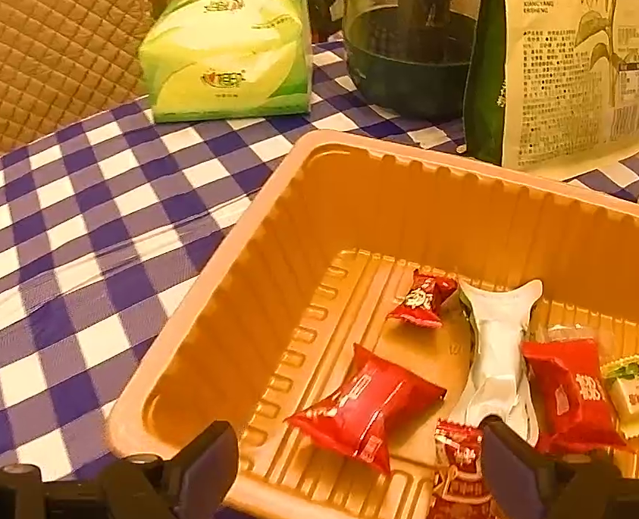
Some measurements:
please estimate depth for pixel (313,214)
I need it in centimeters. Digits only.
31.8
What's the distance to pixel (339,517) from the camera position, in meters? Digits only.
0.173
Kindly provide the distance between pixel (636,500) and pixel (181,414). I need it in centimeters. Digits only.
18.6
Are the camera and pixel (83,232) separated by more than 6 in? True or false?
True.
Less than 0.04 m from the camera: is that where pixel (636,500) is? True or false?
False.
